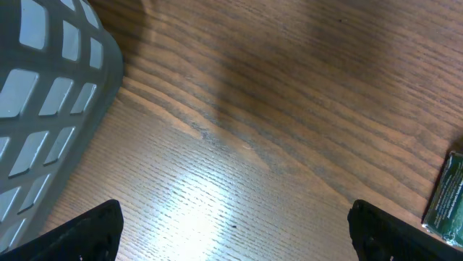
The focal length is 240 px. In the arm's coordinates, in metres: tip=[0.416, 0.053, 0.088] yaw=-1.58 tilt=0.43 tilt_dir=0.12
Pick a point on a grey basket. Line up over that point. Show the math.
Grey basket: pixel (61, 72)
Going straight down, the gripper lands at: (239, 168)
Gap right in the image ≈ -0.091 m
Gap up in the image ≈ 0.063 m
Image right, in the arm's axes = (cos(yaw), sin(yaw)) = (cos(-1.58), sin(-1.58)) = (-0.009, -1.000)
Image up, in the arm's axes = (-sin(yaw), cos(yaw)) = (1.000, -0.009)
Move = gap right * image right + gap up * image up = -0.091 * (-0.009, -1.000) + 0.063 * (1.000, -0.009) = (0.064, 0.090) m
Goal = tip + move = (0.416, 0.053) + (0.064, 0.090) = (0.480, 0.143) m
Distance to move = sqrt(0.064^2 + 0.090^2) = 0.110 m
Lined up to begin with (within 0.02 m)? 0.110 >= 0.02, so no
